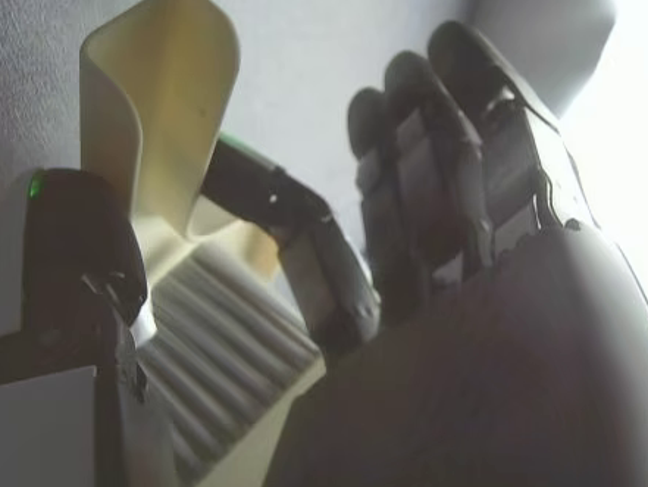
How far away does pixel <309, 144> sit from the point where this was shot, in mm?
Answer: 274 mm
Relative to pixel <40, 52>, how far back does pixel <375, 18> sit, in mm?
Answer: 116 mm
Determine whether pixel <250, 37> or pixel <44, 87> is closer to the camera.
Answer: pixel <44, 87>
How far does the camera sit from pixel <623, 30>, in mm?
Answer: 286 mm
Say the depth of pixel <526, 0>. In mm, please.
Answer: 313 mm
